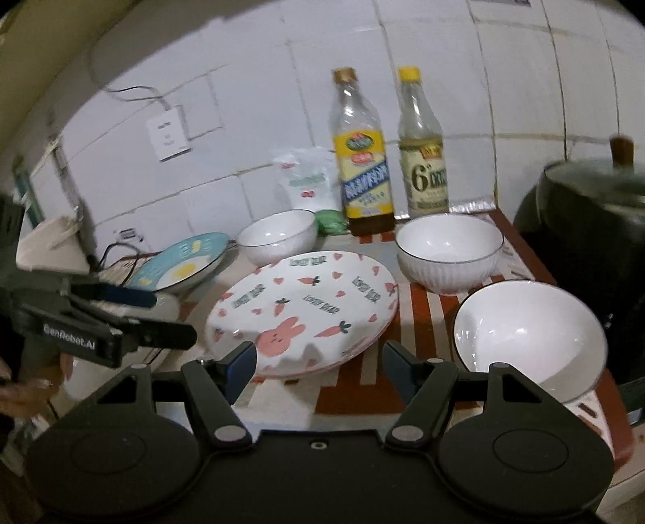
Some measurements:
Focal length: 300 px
Prompt: Is it the case that the point at (x=437, y=43) lies farther from the camera than the point at (x=117, y=268)? (Y/N)
Response: N

Prompt: depth of the point at (x=176, y=113)
Report lengths in cm. Round it. Just the number.
Response: 46

Prompt: am i right that the point at (x=67, y=302) is further from camera than the point at (x=437, y=180)
(Y/N)
Response: N

Prompt: What's the distance from my viewpoint to the point at (x=449, y=107)? Report lengths in cm. Round it. Just the number.
Response: 38

Prompt: Give me the depth of the point at (x=221, y=63). Report lengths in cm. Round it. Just the number.
Response: 40

